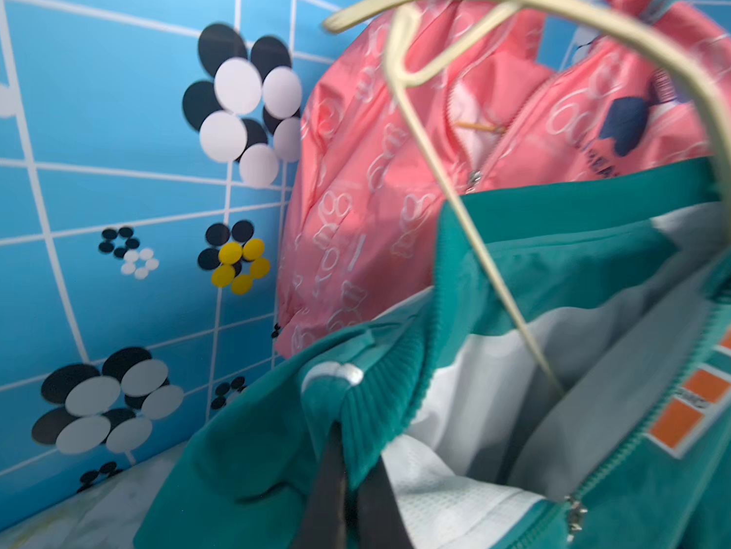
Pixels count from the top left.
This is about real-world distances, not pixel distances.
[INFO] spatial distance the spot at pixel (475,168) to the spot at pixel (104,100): 37.2 centimeters
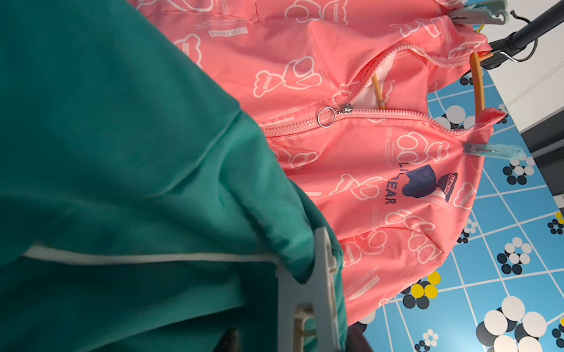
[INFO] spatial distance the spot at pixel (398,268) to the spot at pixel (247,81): 26.3 centimeters
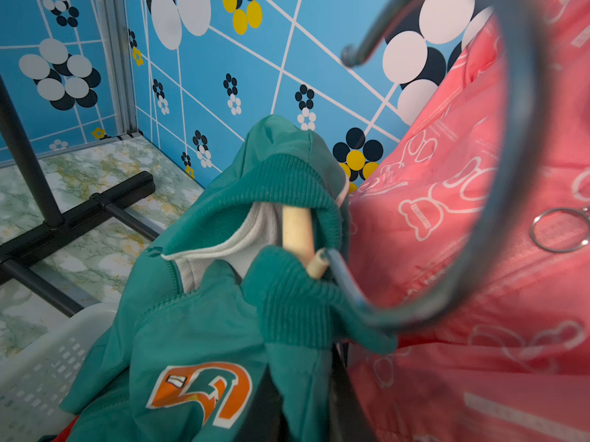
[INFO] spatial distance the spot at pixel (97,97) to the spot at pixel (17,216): 34.8 centimeters
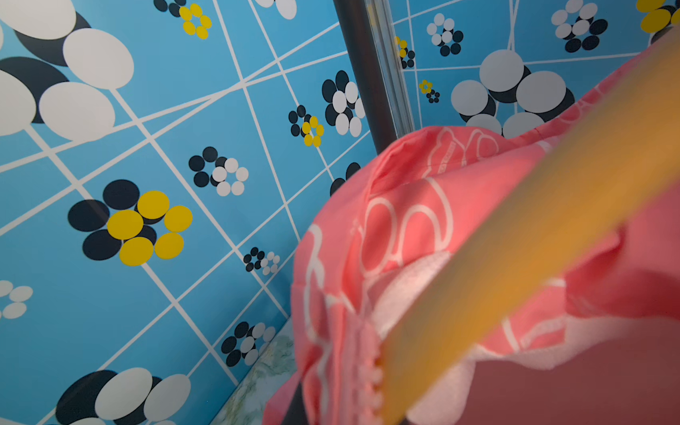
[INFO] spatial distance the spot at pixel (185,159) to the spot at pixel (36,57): 15.5 centimeters
